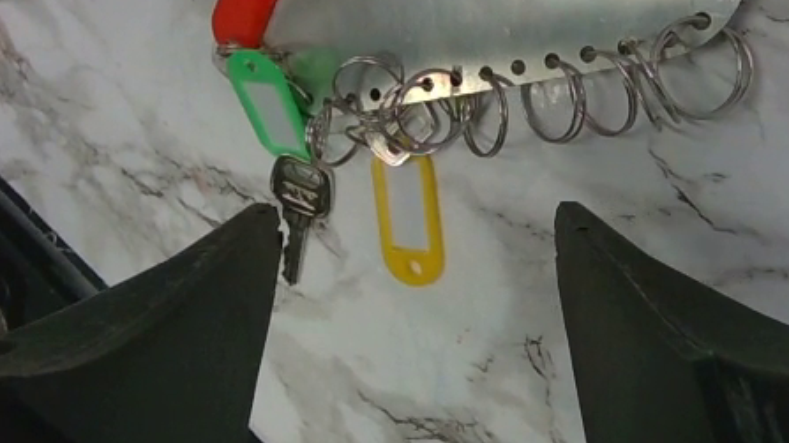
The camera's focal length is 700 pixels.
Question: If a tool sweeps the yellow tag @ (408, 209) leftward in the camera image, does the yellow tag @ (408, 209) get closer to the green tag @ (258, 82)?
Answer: yes

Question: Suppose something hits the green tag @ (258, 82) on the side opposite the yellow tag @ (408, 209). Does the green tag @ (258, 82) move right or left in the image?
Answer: right

